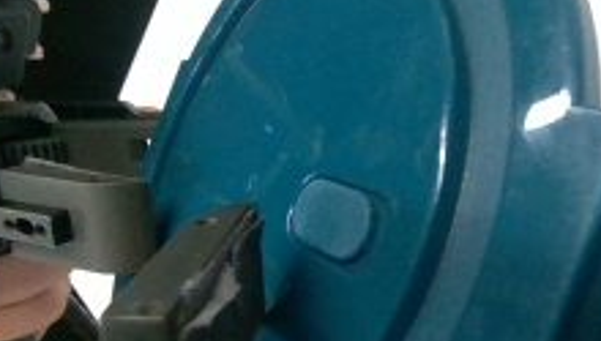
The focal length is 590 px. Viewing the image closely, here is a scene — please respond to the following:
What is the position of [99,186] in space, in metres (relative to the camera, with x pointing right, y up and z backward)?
(-0.045, -0.004, -0.146)

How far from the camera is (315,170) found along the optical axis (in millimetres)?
96

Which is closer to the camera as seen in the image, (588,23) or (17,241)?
(588,23)

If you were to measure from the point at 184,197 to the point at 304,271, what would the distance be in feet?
0.234

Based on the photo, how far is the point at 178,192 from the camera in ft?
0.533

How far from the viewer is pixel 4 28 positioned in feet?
0.738

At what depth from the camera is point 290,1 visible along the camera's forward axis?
0.127 meters

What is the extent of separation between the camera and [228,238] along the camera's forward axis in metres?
0.084

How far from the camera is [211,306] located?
0.075m

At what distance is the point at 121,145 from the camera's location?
22.4 centimetres

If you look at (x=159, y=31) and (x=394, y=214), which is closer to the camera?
(x=394, y=214)

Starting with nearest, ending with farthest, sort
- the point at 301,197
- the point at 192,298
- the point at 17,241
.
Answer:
the point at 192,298 < the point at 301,197 < the point at 17,241

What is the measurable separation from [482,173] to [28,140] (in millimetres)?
177

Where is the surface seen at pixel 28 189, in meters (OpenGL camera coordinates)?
(-0.065, -0.005, -0.158)

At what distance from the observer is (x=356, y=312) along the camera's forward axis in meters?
0.089

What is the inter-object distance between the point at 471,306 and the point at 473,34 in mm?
37

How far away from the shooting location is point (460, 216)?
0.262ft

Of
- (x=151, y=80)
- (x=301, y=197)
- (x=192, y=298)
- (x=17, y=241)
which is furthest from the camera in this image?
(x=151, y=80)

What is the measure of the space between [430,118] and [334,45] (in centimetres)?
3.7

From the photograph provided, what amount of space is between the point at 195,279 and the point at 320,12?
0.207ft

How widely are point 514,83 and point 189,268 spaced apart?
4.9 centimetres

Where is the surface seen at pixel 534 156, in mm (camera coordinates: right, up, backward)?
(30, 2, -73)

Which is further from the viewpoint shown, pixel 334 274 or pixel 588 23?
pixel 334 274
